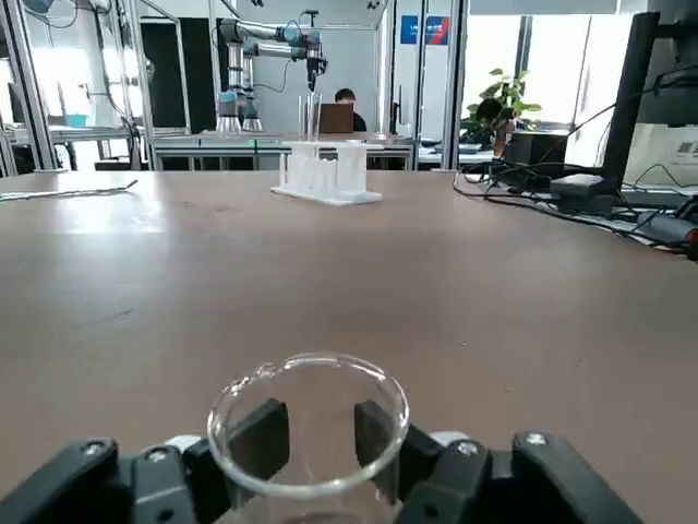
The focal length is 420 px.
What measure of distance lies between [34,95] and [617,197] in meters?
1.497

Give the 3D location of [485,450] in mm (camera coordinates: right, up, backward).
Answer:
(34, -47, -105)

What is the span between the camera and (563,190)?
0.727 m

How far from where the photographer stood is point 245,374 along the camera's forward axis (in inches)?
8.75

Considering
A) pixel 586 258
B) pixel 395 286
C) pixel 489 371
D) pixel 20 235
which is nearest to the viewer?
pixel 489 371

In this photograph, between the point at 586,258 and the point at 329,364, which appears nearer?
the point at 329,364

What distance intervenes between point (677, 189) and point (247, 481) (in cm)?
120.0

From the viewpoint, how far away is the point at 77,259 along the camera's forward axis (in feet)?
1.355

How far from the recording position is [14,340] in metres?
0.255

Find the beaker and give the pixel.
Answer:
[308,427]

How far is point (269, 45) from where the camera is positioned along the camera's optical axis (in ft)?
8.028

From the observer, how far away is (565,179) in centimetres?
75.5

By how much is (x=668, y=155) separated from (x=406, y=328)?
3.619 feet

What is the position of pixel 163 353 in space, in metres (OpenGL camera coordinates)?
(-0.108, -0.052, -0.242)

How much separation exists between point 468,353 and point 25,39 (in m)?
1.542

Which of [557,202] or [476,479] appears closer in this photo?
[476,479]

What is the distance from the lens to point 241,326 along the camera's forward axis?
0.904 ft

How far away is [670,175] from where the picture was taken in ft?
3.397
